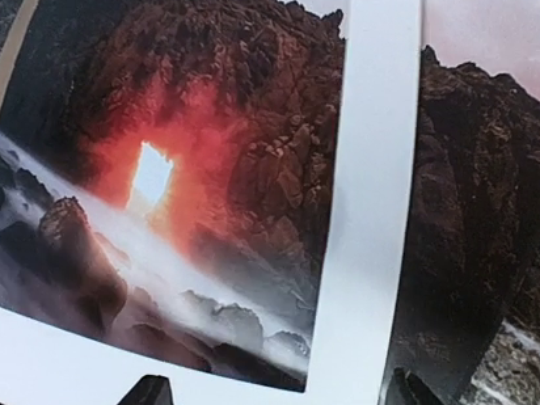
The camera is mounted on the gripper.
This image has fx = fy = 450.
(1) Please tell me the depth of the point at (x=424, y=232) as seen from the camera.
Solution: 13.8 cm
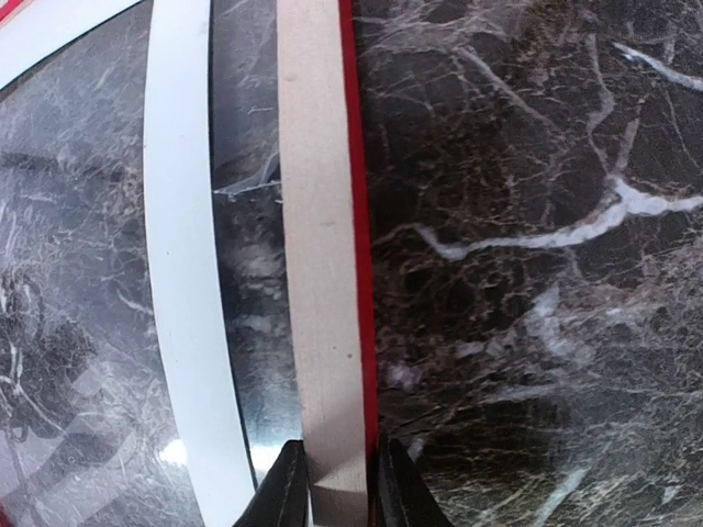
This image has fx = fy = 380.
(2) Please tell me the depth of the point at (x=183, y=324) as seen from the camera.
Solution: 11.2 cm
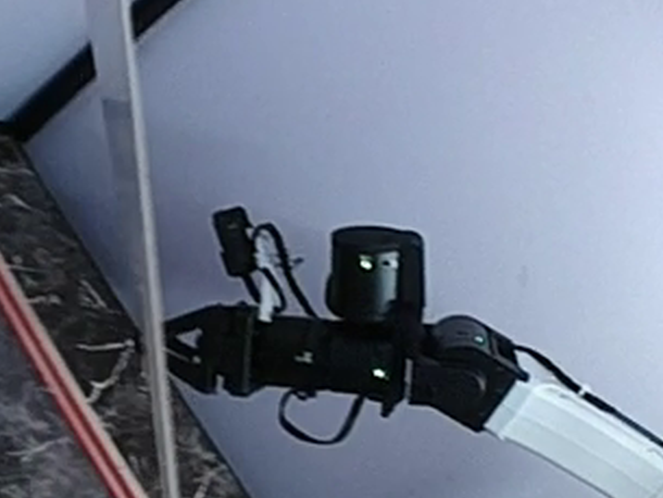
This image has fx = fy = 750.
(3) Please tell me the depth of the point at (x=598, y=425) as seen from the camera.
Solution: 54.8 cm
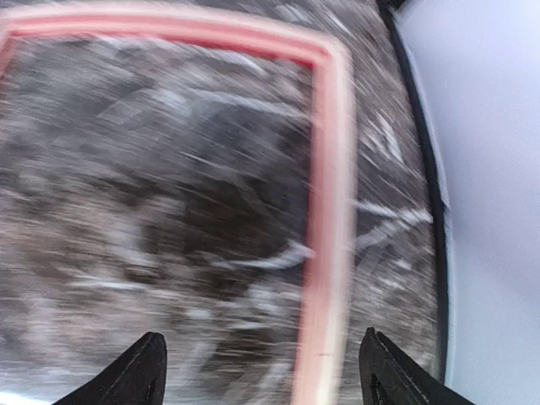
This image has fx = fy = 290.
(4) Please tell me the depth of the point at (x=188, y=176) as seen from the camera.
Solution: 18.9 cm
